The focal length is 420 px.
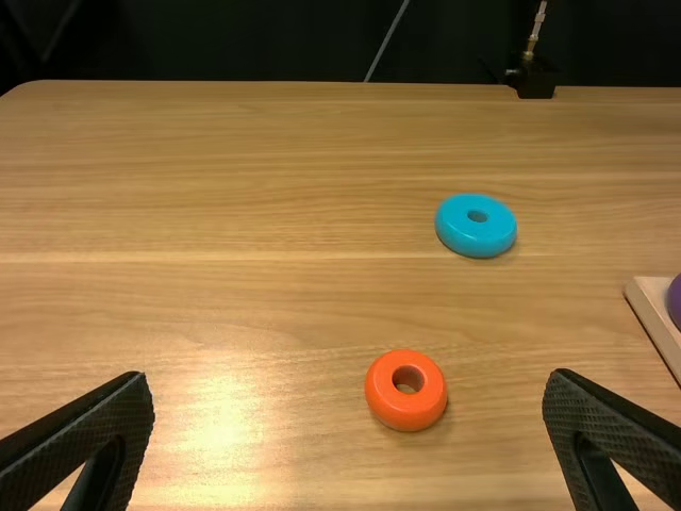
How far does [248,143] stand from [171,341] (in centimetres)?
25.2

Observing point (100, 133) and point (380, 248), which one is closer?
point (380, 248)

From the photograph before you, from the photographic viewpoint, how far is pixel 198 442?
0.208 metres

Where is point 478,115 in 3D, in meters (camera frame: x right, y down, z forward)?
(0.163, -0.168, 0.504)

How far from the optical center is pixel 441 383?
0.700 feet

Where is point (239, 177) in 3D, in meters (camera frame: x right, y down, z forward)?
(-0.098, -0.071, 0.390)

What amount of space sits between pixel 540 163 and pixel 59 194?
1.500ft

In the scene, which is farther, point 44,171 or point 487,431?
point 44,171

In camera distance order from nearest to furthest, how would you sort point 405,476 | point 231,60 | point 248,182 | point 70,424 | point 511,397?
1. point 70,424
2. point 405,476
3. point 511,397
4. point 248,182
5. point 231,60

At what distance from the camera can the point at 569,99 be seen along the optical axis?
0.552 metres

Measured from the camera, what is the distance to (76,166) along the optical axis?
15.67 inches

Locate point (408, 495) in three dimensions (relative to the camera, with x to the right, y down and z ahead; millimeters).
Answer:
(30, 113, 192)

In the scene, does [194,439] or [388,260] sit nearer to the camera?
[194,439]

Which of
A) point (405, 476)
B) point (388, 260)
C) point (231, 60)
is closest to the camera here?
point (405, 476)

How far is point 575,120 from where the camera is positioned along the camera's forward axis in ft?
1.643

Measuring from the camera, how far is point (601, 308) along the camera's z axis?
0.281 meters

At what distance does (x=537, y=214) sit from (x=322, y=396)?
0.813 ft

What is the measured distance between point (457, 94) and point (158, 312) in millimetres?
464

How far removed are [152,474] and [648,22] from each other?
75.5cm

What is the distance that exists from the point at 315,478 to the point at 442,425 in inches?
2.77

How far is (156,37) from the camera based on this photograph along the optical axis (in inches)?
22.17

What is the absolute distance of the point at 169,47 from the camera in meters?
0.570

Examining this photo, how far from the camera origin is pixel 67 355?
244mm
